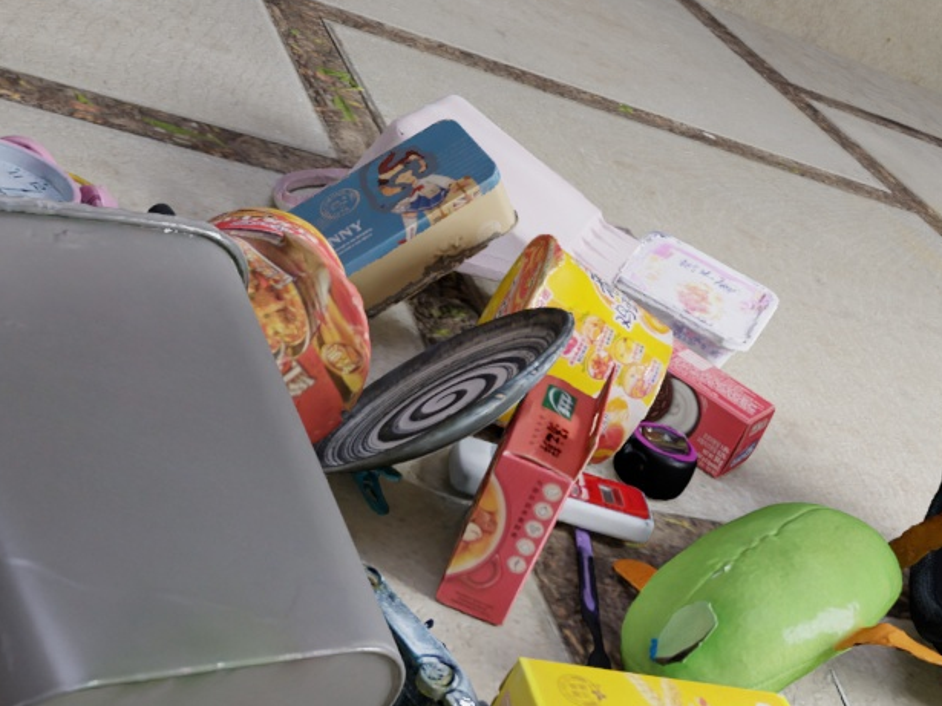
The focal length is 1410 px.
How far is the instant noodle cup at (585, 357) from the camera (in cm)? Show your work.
Edge pixels: (496, 287), (649, 409)
Real size ≈ 13.3 cm
Size in the image = √((649 − 496)² + (409 − 287)²) = 196 px
Distance = focal length × real size / size in the image = 1410 × 13.3 / 196 = 95.7 cm
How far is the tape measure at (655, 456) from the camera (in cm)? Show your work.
Edge pixels: (626, 440), (690, 481)
Real size ≈ 5.3 cm
Size in the image = √((690 − 626)² + (481 − 440)²) = 76 px
Distance = focal length × real size / size in the image = 1410 × 5.3 / 76 = 98.3 cm
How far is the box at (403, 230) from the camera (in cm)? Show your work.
Edge pixels: (338, 258), (494, 161)
Real size ≈ 12.7 cm
Size in the image = √((494 − 338)² + (258 − 161)²) = 184 px
Distance = focal length × real size / size in the image = 1410 × 12.7 / 184 = 97.3 cm
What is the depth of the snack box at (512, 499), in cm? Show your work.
Edge pixels: (609, 374), (485, 622)
Real size ≈ 15.6 cm
Size in the image = √((609 − 485)² + (622 − 374)²) = 277 px
Distance = focal length × real size / size in the image = 1410 × 15.6 / 277 = 79.4 cm
